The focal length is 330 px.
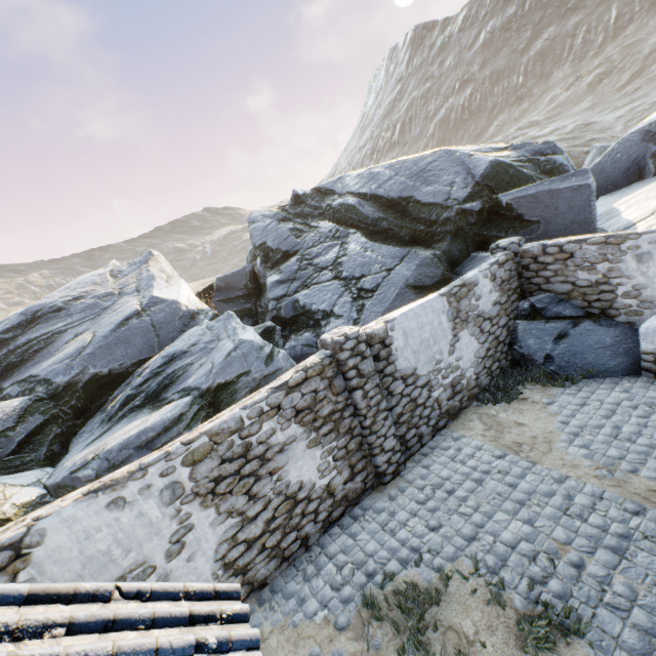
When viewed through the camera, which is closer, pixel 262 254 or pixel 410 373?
pixel 410 373

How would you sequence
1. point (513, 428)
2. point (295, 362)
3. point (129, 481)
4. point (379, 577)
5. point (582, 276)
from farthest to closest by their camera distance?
point (295, 362)
point (582, 276)
point (513, 428)
point (379, 577)
point (129, 481)

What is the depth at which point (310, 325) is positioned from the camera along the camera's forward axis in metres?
11.3

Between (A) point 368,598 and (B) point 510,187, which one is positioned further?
(B) point 510,187

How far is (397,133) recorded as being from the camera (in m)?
79.8

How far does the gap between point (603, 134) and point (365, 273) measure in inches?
1339

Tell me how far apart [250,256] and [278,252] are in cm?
510

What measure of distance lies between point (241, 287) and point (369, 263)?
806 cm

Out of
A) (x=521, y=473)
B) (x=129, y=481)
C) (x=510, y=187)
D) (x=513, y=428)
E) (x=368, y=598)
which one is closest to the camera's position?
(x=129, y=481)

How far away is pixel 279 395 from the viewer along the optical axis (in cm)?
537

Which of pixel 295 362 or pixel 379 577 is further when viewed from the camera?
pixel 295 362

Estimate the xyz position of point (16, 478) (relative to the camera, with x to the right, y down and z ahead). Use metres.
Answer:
(-8.27, 3.99, 8.72)

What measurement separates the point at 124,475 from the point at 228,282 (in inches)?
534

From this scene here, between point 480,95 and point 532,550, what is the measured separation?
8265 cm

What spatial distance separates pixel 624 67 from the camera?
4134 cm

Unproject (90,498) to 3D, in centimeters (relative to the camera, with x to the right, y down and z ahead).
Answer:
(-298, 214, 412)

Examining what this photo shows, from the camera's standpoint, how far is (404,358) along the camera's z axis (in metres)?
6.82

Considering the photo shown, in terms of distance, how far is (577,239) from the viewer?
25.2 ft

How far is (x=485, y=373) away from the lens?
838cm

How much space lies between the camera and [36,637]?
1.49m

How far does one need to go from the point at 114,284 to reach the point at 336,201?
11666mm

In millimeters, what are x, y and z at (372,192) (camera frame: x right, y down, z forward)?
(1860, -5664, 13680)

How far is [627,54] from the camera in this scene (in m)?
43.8
